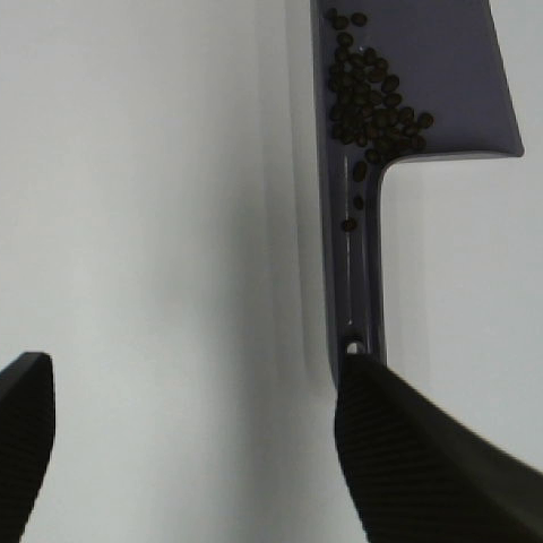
(1) Where in the image do you see the dustpan handle, and how far from the camera (in cm)?
Solution: (x=355, y=284), 34.3 centimetres
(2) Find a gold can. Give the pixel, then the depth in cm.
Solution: I can't see the gold can here.
